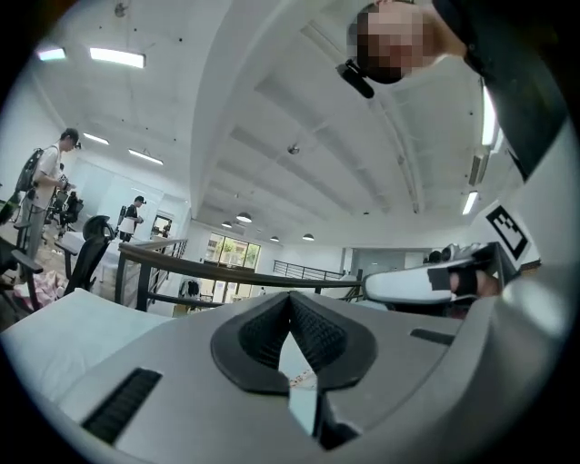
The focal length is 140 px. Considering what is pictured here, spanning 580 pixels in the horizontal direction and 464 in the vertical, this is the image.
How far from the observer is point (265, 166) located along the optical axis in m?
3.851

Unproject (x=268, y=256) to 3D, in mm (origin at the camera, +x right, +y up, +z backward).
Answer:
(-1172, -1353, -7416)

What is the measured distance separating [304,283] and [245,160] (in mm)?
3898

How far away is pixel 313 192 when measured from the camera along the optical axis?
4862 millimetres

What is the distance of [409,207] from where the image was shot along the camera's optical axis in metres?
4.157

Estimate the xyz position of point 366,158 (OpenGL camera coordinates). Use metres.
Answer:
(1.816, 1.729, -2.752)

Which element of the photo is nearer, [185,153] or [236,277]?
[236,277]

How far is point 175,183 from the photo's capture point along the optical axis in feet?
12.690

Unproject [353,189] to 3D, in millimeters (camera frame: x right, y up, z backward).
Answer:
(2091, 1407, -4189)

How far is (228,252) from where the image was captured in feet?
21.688

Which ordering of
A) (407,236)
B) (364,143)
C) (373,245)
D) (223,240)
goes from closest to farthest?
(364,143), (407,236), (373,245), (223,240)

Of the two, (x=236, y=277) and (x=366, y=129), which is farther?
(x=366, y=129)

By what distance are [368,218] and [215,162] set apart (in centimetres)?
617.0

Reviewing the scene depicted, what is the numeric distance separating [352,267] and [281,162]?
5.601 m

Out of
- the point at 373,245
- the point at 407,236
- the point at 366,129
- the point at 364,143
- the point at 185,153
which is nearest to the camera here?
the point at 366,129

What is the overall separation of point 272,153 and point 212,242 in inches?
210.67

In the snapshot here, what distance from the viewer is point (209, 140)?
1.150m

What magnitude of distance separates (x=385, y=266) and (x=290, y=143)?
20.492 ft

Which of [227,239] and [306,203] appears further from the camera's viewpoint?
[227,239]

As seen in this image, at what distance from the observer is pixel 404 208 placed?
4381 millimetres

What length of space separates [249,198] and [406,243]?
6627 mm

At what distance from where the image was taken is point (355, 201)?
4.920m

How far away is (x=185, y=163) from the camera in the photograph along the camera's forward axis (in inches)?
153.67
